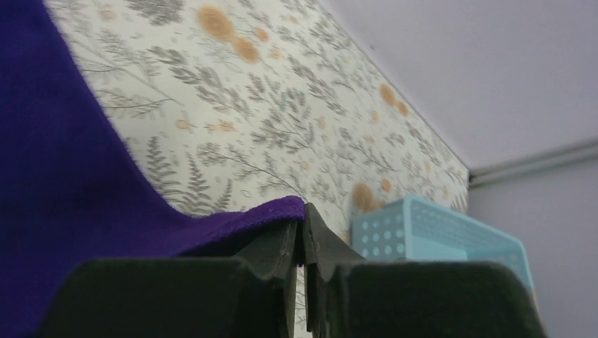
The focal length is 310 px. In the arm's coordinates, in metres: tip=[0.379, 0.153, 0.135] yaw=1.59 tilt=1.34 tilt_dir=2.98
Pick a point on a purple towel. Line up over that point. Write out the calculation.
Purple towel: pixel (84, 210)
Where the gripper would land: (203, 243)
Offset right in the image ≈ -0.084 m
Offset up in the image ≈ 0.012 m
Image right, in the arm's axes = (cos(yaw), sin(yaw)) = (cos(1.59), sin(1.59)) = (-0.019, 1.000)
Image up, in the arm's axes = (-sin(yaw), cos(yaw)) = (-1.000, -0.019)
Move = offset right × image right + offset up × image up = -0.084 × (-0.019, 1.000) + 0.012 × (-1.000, -0.019) = (-0.010, -0.084) m
Goal = tip + move = (0.379, 0.153) + (-0.010, -0.084) = (0.369, 0.069) m
Length of the move = √((-0.010)² + (-0.084)²) = 0.085 m
Lined up to begin with (within 0.02 m)? 0.085 ≥ 0.02, so no
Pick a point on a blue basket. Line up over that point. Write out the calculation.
Blue basket: pixel (464, 239)
Where the gripper would land: (203, 243)
Offset right in the image ≈ 0.363 m
Offset up in the image ≈ 0.039 m
Image right, in the arm's axes = (cos(yaw), sin(yaw)) = (cos(1.59), sin(1.59)) = (-0.019, 1.000)
Image up, in the arm's axes = (-sin(yaw), cos(yaw)) = (-1.000, -0.019)
Move = offset right × image right + offset up × image up = 0.363 × (-0.019, 1.000) + 0.039 × (-1.000, -0.019) = (-0.046, 0.362) m
Goal = tip + move = (0.379, 0.153) + (-0.046, 0.362) = (0.333, 0.515) m
Length of the move = √((-0.046)² + 0.362²) = 0.365 m
Lined up to begin with (within 0.02 m)? 0.365 ≥ 0.02, so no
